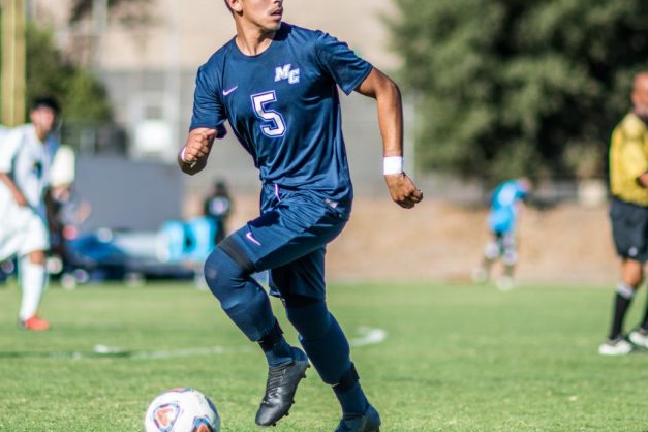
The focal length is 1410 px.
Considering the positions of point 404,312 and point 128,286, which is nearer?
point 404,312

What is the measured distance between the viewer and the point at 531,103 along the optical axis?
39.0 m

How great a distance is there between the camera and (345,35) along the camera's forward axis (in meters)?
71.4

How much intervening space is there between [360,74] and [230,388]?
3562mm

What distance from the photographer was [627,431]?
24.0 feet

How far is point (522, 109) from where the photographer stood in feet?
128

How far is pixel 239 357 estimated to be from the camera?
1170 centimetres

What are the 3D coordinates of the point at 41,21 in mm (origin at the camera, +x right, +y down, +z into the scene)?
(-10785, -7447, 53518)

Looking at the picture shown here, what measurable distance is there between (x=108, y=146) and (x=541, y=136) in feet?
42.7

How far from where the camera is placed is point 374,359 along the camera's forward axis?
11833mm

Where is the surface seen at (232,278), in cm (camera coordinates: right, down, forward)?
(-40, 27, 613)

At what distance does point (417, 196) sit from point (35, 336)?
27.1ft

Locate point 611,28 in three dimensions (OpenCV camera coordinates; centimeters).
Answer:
(806, -526, 3964)

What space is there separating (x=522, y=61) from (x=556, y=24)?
1384 millimetres

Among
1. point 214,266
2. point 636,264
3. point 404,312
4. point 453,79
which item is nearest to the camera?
point 214,266

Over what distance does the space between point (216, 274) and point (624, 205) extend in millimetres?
7005

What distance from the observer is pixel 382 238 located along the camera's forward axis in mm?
39592

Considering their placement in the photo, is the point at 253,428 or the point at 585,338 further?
the point at 585,338

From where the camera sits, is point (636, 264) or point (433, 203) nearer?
point (636, 264)

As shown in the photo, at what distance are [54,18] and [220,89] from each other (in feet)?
171

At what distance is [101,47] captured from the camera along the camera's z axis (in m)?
47.0

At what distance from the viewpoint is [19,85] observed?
127ft

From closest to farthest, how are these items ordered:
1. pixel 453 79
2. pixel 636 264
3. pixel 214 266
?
1. pixel 214 266
2. pixel 636 264
3. pixel 453 79
